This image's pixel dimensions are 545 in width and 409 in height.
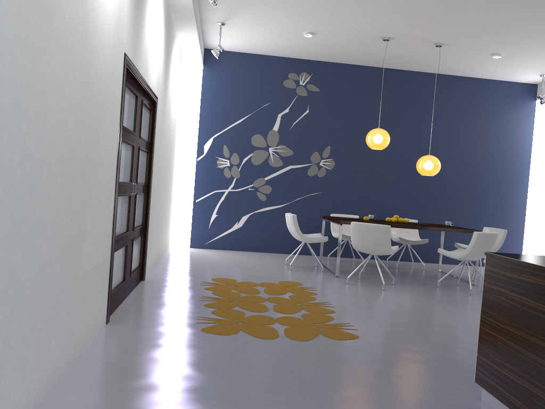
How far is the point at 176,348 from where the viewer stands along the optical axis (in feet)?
10.5

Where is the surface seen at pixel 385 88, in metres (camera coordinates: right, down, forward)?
(2.06, -2.12, 8.59)

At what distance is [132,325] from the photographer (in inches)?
142

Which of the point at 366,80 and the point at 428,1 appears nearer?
the point at 428,1

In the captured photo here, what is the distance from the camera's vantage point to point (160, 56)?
17.4ft

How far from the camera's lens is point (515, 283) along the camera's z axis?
245 cm

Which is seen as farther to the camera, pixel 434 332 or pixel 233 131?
pixel 233 131

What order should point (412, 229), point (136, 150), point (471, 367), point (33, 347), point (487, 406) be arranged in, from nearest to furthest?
point (33, 347)
point (487, 406)
point (471, 367)
point (136, 150)
point (412, 229)

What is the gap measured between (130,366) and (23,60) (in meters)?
1.82

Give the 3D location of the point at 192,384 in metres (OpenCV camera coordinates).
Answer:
(-0.44, 1.00, 2.64)

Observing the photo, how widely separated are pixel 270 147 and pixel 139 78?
173 inches

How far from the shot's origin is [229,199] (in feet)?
27.4

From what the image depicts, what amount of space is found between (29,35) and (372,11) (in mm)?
5057

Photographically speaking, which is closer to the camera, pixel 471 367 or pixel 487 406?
pixel 487 406

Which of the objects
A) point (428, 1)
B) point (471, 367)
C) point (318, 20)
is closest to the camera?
point (471, 367)

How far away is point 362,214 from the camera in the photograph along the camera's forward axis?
8.62 meters

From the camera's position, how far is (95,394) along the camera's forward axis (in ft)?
7.93

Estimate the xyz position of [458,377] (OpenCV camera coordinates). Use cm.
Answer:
(120, 112, 305)

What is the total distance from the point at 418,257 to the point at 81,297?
6201mm

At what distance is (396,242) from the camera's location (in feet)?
26.2

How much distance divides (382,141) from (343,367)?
175 inches

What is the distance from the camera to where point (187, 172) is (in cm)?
857

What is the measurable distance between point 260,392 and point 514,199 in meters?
7.92
